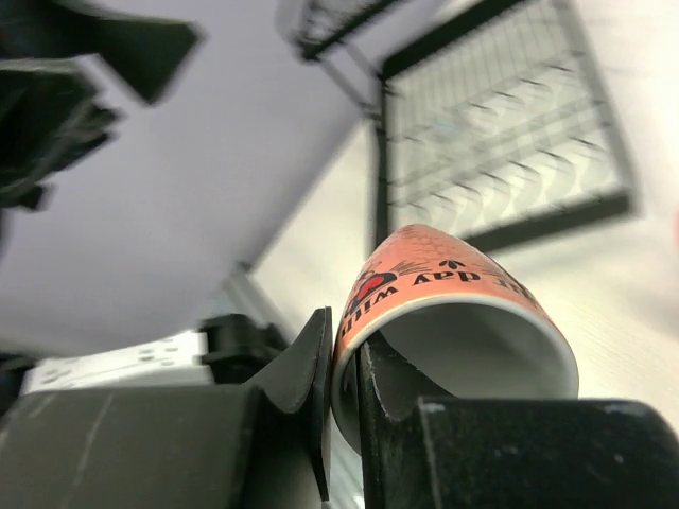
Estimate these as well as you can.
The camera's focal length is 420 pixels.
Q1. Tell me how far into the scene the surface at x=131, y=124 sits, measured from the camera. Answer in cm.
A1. 61.2 centimetres

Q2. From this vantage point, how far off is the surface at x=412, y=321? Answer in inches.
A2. 6.6 inches

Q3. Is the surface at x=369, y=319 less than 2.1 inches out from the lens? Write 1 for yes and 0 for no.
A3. 0

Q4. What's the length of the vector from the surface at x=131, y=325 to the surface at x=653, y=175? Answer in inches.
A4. 32.4 inches

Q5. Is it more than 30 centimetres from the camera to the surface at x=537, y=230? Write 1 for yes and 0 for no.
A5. 1

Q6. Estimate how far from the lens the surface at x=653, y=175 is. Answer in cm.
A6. 42.0 centimetres

